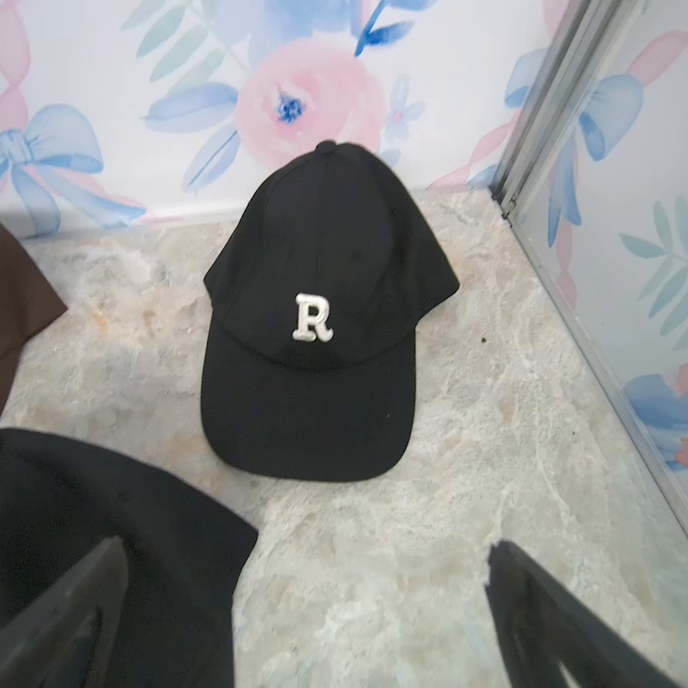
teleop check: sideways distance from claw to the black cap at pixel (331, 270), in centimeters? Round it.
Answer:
1 centimeter right
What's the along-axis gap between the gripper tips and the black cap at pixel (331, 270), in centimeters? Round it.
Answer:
~21 centimeters
